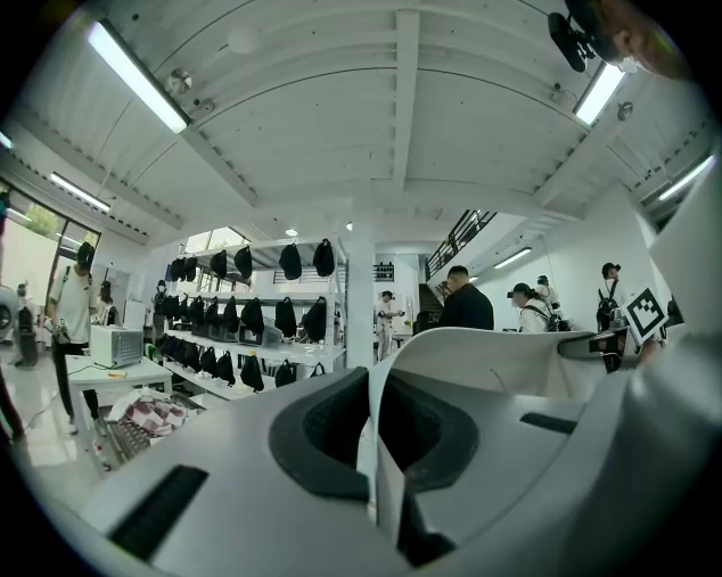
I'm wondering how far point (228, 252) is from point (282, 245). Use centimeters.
57.2 cm

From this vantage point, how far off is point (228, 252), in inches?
50.2 in

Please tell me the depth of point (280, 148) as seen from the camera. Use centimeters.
132.4 cm

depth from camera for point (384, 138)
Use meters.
1.278 m

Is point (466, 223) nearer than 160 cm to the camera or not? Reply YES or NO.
NO

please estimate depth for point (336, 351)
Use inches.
53.9 in

